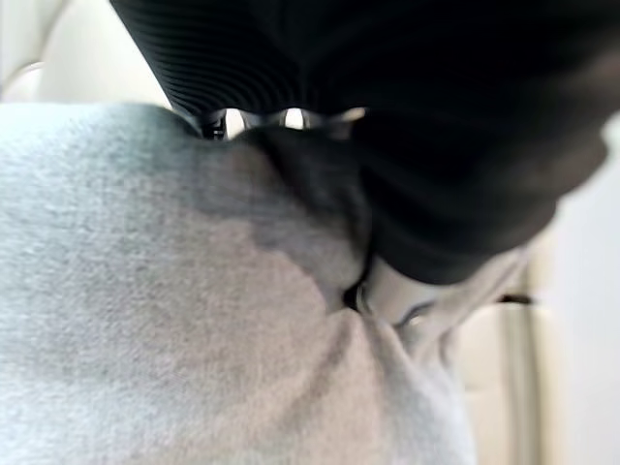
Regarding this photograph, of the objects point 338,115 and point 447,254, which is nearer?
point 447,254

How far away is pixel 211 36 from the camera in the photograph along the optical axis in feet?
0.200

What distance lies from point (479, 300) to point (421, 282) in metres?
0.035

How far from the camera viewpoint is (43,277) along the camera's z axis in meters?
0.087

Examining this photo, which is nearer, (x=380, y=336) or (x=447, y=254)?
(x=447, y=254)

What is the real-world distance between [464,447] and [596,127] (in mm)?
104

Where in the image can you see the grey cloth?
(146,320)

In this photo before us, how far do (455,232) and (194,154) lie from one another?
0.264 ft

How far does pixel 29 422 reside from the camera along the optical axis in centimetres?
8.3

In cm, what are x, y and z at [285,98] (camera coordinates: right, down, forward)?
(-0.8, -4.1, 8.1)

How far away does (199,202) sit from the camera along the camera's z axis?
9.6 centimetres

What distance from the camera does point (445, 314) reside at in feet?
0.348

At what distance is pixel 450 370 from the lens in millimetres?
112

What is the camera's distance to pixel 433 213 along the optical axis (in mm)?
61

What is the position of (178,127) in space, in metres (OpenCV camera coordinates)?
(-0.043, -0.039, 0.096)

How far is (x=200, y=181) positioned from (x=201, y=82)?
0.029 m

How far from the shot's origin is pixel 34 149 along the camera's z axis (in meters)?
0.091

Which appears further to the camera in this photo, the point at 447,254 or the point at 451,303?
the point at 451,303
